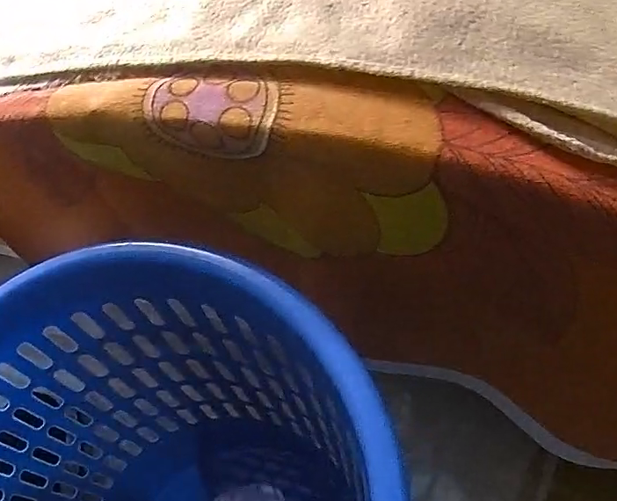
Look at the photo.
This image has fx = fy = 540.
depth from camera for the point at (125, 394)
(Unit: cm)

31.0 centimeters or so.

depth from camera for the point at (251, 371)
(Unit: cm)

27.8 centimeters or so.

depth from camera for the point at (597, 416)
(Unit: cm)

23.1 centimeters or so.

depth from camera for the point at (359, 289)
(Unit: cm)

24.2 centimeters or so.

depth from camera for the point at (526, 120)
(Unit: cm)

15.2 centimeters or so.

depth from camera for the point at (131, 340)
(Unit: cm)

27.2 centimeters or so.

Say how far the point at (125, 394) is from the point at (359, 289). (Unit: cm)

Around 16.7 centimeters, point to point.

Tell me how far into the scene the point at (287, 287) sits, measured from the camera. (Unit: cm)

Estimated at 19.3 centimeters.

